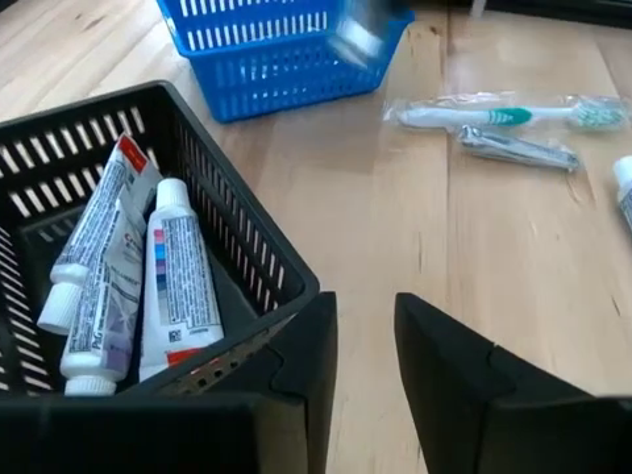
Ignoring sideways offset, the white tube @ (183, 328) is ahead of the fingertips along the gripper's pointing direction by 6 centimetres.
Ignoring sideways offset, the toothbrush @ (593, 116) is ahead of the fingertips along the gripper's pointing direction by 22 centimetres.
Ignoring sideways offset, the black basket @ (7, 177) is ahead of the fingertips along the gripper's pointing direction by 10 centimetres.
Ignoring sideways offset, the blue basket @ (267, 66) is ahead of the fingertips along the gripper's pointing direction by 19 centimetres.
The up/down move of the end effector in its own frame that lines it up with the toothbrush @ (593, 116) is 4 centimetres up.
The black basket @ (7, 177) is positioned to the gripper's left.
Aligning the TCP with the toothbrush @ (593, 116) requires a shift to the right.
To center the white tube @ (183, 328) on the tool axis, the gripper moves 7 centimetres left and 4 centimetres down.
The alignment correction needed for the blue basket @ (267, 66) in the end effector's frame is 5 centimetres left and 7 centimetres up.
